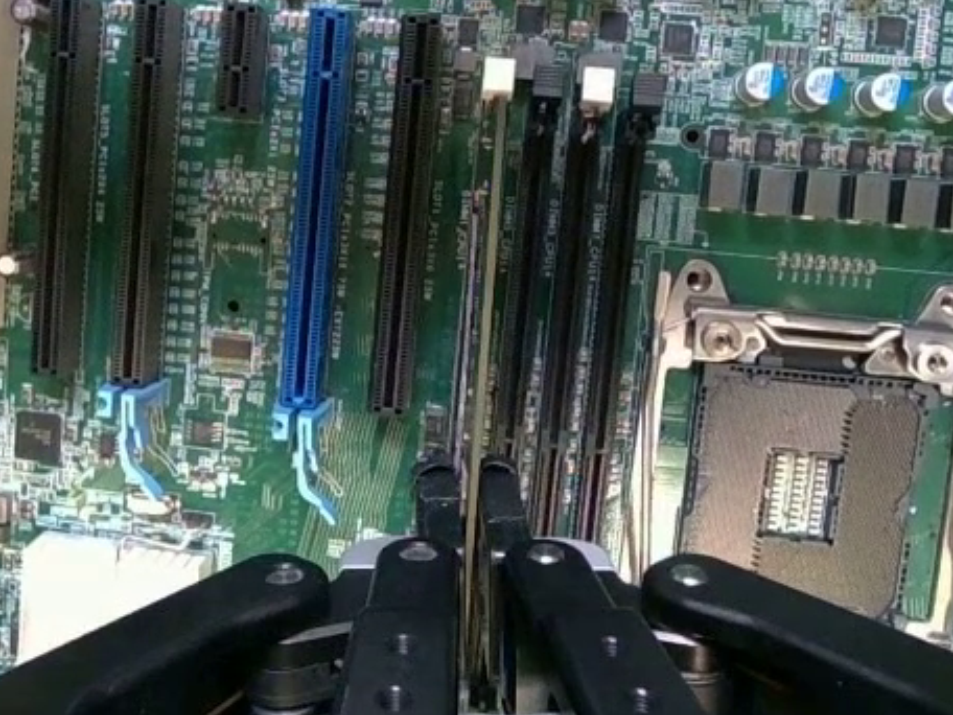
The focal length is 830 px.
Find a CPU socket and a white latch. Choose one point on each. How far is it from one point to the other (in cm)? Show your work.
CPU socket: at (820, 469), depth ≈ 18.6 cm
White latch: at (498, 72), depth ≈ 17.2 cm
Gap across the image ≈ 11.5 cm
Depth gap = 18.6 - 17.2 = 1.4 cm
Straight-line distance = sqrt(gap across the image^2 + depth gap^2) = sqrt(11.5^2 + 1.4^2) = 11.6 cm
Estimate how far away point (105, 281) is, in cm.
20.0
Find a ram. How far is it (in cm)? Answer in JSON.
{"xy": [479, 310], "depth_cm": 18.9}
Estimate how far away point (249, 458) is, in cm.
20.0
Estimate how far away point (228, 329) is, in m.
0.20
